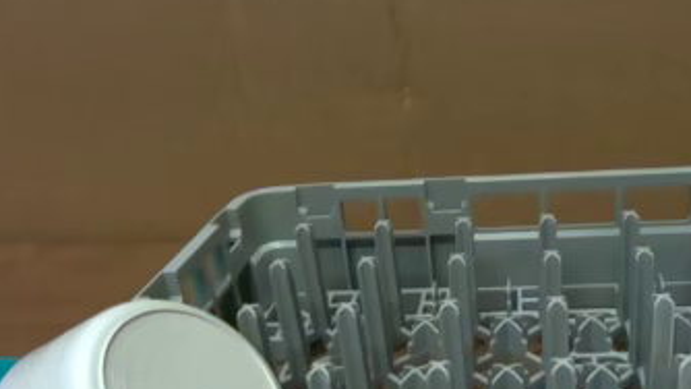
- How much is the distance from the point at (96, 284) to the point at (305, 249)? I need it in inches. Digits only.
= 9.9
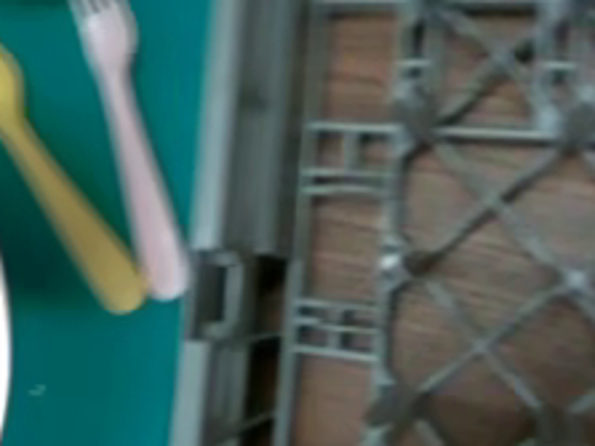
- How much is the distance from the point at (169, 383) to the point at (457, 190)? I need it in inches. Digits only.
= 5.7
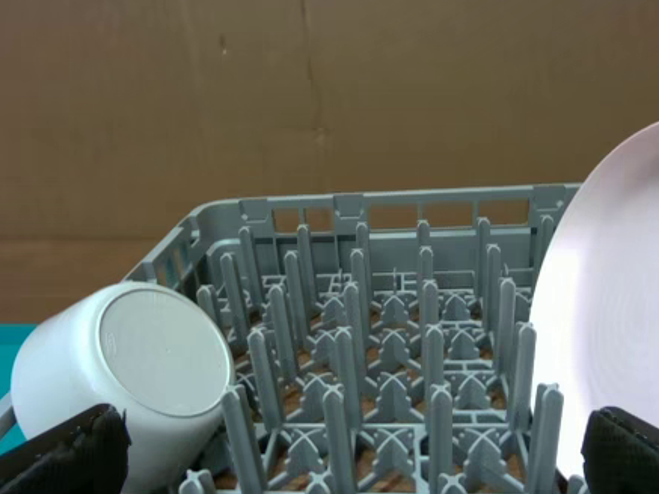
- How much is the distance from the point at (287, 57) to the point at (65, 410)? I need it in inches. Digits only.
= 17.9
